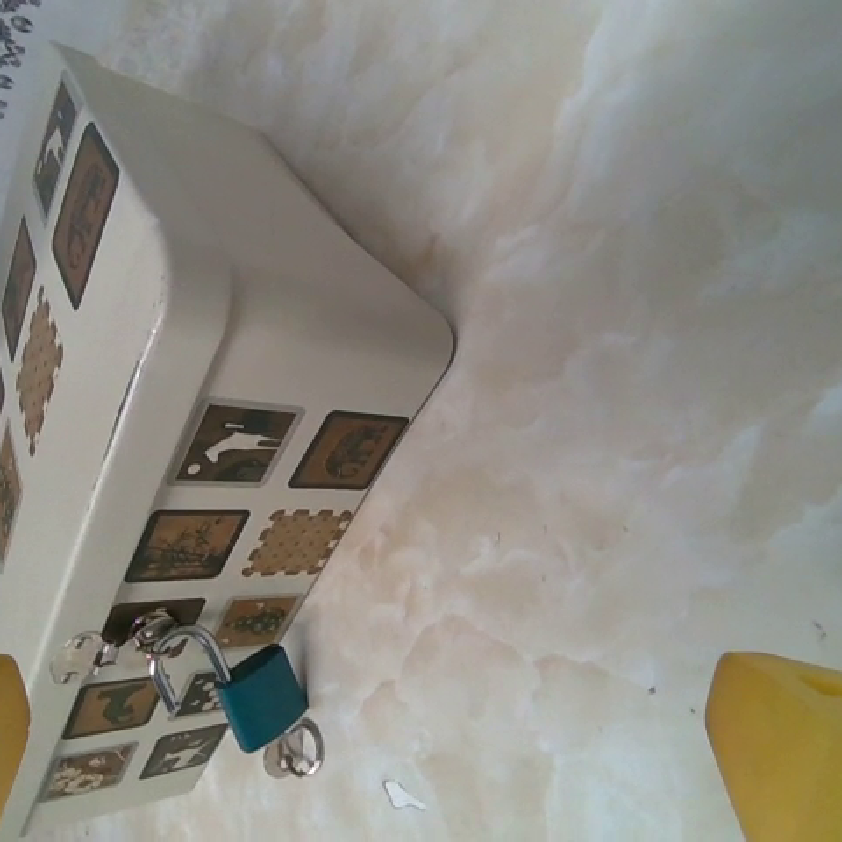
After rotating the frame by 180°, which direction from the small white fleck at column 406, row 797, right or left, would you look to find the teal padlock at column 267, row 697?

Right.

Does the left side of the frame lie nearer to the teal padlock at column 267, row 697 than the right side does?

Yes.

